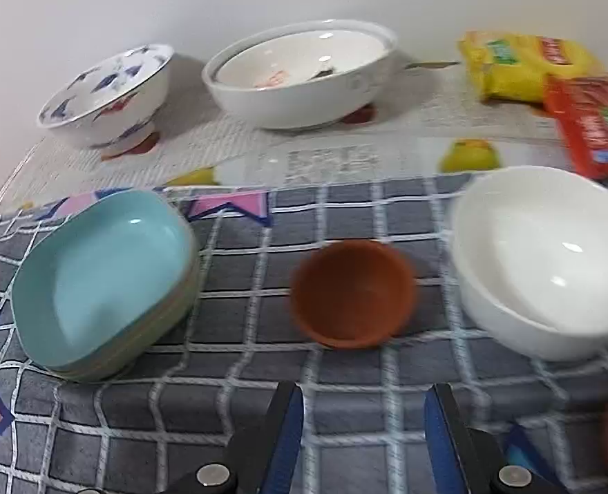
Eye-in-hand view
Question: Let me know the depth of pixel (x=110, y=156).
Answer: 47.1 cm.

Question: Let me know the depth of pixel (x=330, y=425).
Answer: 19.9 cm.

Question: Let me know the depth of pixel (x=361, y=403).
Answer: 19.8 cm.

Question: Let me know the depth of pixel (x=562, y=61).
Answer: 37.3 cm.

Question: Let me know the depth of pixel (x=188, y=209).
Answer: 35.2 cm.

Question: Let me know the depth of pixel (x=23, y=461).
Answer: 21.4 cm.

